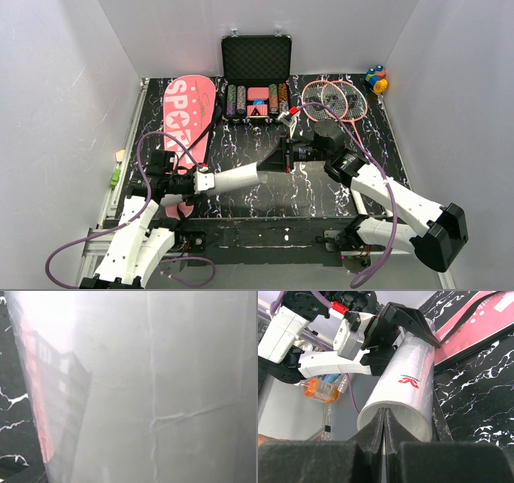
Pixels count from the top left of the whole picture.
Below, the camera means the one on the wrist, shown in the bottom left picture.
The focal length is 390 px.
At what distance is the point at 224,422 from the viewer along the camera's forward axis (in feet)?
0.232

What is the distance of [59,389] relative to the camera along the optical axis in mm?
72

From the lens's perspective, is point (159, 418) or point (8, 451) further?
point (8, 451)

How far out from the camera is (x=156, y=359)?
6.5cm

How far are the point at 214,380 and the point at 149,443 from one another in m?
0.016

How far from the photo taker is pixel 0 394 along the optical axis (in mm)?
323

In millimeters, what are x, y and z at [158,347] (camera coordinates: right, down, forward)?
(5, -6, 64)

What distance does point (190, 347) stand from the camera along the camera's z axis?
6.4 cm

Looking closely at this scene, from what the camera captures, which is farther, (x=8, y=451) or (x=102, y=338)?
(x=8, y=451)

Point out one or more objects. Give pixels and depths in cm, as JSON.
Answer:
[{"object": "tube", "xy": [155, 410], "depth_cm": 6.9}]

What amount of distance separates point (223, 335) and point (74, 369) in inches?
1.02

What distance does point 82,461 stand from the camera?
78 mm

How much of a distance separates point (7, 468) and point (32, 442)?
0.030 m

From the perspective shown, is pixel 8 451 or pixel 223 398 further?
pixel 8 451

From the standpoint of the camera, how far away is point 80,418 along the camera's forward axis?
73 mm

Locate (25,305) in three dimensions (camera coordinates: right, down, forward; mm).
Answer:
(-17, -14, 69)

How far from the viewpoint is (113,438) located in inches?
2.86

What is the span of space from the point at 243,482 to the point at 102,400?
0.118 ft
